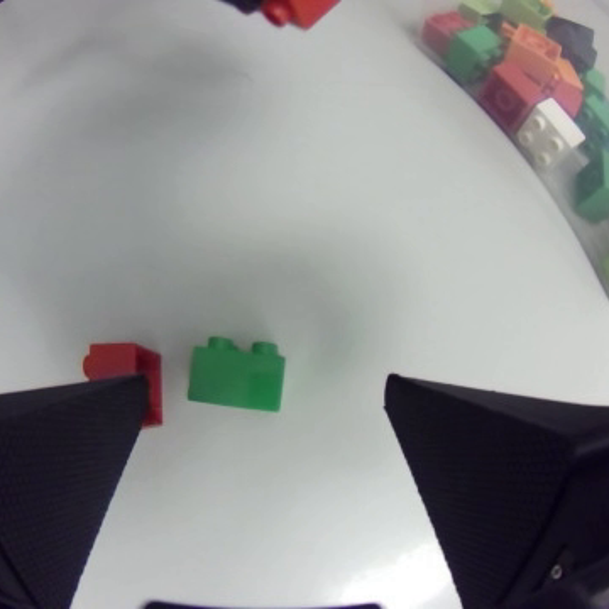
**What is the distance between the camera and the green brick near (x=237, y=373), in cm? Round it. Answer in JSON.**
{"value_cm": 13}

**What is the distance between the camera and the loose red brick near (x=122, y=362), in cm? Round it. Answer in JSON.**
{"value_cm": 13}

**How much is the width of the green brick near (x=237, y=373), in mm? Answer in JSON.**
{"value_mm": 20}

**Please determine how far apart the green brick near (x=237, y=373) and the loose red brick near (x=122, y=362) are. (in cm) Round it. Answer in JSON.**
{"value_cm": 4}

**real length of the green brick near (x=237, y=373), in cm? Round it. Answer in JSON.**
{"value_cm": 3}

